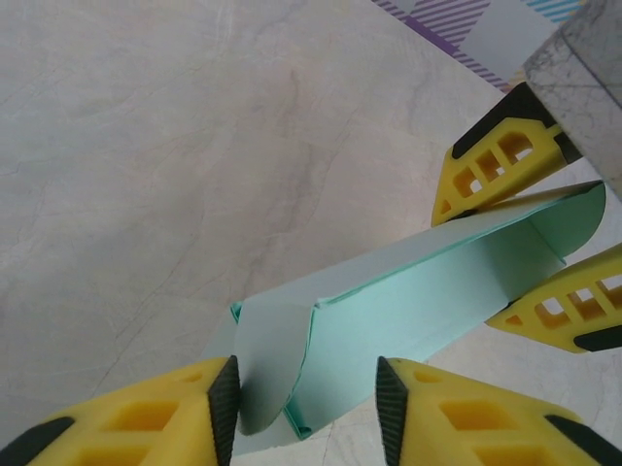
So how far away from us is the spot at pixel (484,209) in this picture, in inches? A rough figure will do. 6 inches
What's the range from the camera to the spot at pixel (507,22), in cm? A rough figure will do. 51 centimeters
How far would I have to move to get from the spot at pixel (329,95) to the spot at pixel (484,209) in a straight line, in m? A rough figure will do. 0.24 meters
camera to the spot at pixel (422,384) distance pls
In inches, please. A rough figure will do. 3 inches
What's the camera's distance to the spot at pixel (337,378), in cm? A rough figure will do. 11 centimeters
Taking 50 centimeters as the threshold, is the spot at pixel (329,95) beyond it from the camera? no
